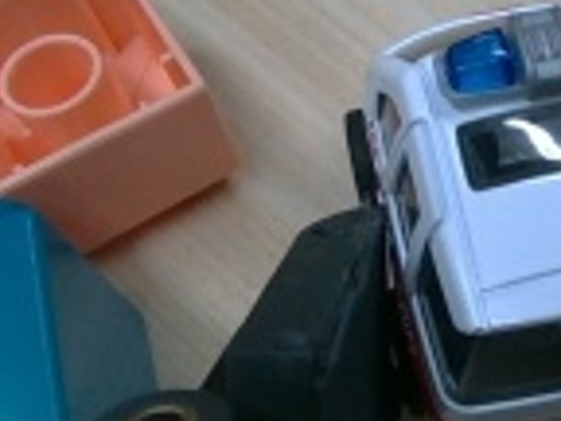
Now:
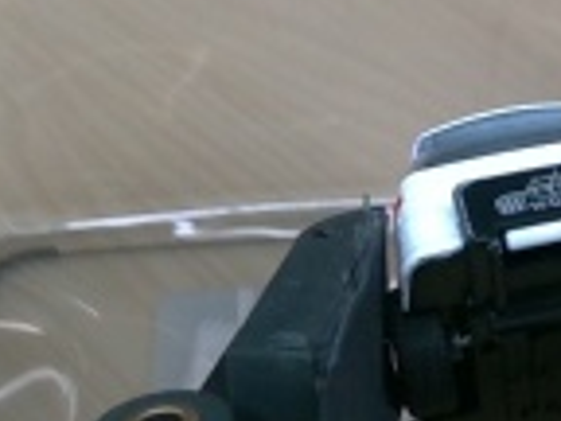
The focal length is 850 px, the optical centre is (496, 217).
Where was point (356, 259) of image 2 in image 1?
on the gripper
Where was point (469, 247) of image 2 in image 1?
moved
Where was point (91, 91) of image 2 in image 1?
out of view
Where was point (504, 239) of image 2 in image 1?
moved
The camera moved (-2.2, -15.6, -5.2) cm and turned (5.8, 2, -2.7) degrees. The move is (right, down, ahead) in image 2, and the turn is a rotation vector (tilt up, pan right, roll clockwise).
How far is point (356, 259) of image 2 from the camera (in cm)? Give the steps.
Match in image 1: it moves with the camera, so can't triangulate
Depth by eye ≈ 8.8 cm
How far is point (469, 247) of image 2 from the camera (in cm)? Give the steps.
Match in image 1: it moved, so can't triangulate
Depth by eye ≈ 9.3 cm
